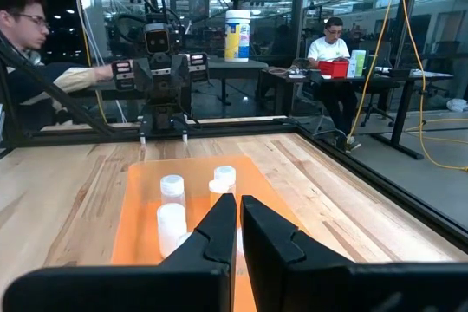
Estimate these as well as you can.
Input: Exercise: find the lateral displacement from the fingertips to the translucent bottle at column 172, row 183.
Output: 2.7 inches to the left
